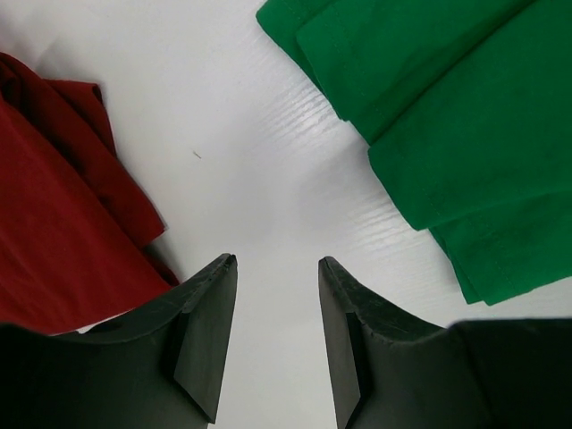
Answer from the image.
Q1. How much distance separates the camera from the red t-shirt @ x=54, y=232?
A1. 22.7cm.

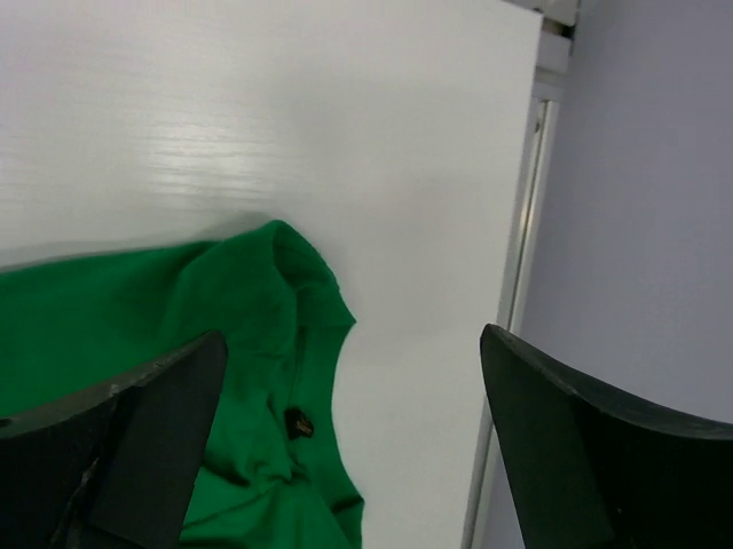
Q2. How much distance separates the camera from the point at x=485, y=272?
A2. 29.9cm.

